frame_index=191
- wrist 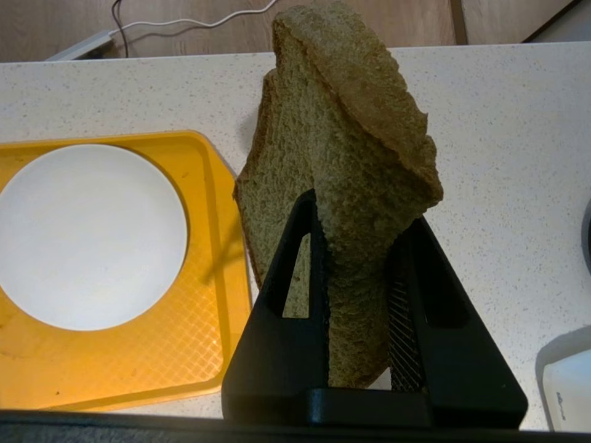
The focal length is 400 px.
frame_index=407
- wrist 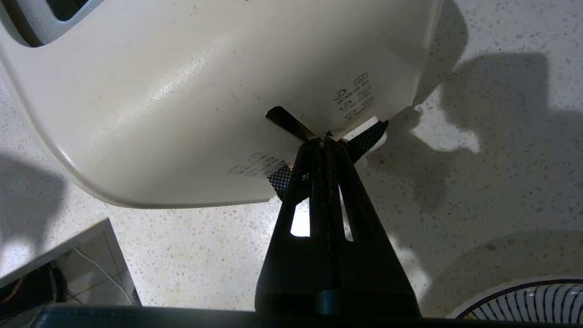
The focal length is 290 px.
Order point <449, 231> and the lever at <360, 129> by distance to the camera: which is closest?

lever at <360, 129>

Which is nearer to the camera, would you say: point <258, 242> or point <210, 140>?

point <210, 140>

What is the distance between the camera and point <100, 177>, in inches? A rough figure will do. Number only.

3

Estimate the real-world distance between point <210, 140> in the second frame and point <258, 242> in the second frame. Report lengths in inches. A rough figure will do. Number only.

6

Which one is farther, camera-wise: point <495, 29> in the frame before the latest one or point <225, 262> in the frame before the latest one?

point <495, 29> in the frame before the latest one

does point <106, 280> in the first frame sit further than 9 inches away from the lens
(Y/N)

Y

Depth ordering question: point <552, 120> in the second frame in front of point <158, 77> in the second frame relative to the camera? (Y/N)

N

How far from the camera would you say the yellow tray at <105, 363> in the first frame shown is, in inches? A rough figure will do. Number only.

18

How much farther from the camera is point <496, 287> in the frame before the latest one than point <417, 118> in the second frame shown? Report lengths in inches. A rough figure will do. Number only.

11

